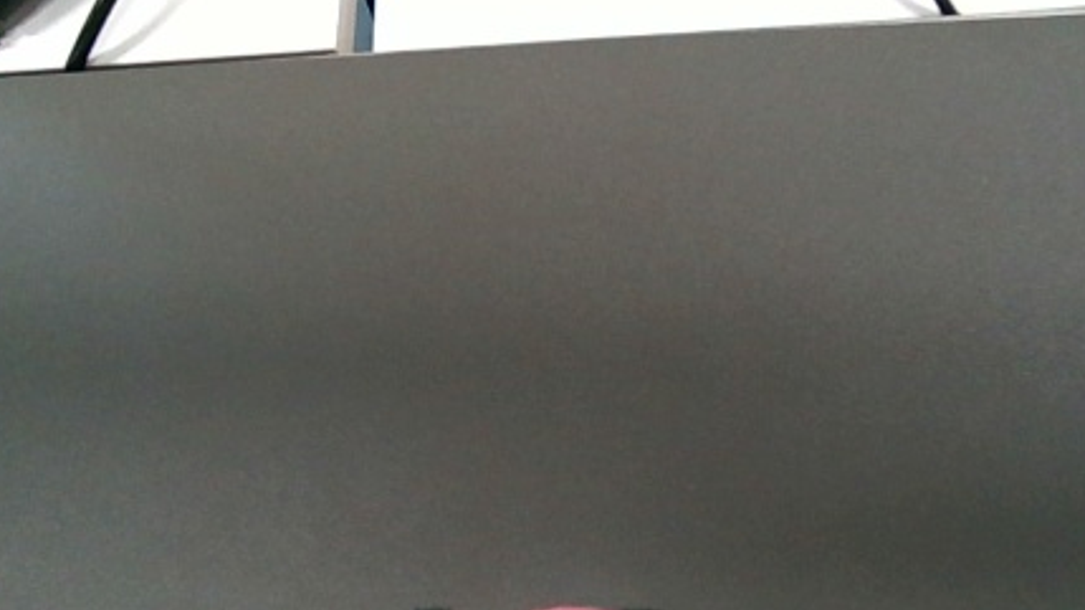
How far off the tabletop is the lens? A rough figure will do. ~31 cm
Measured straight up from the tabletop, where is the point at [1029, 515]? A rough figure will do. ~0 cm
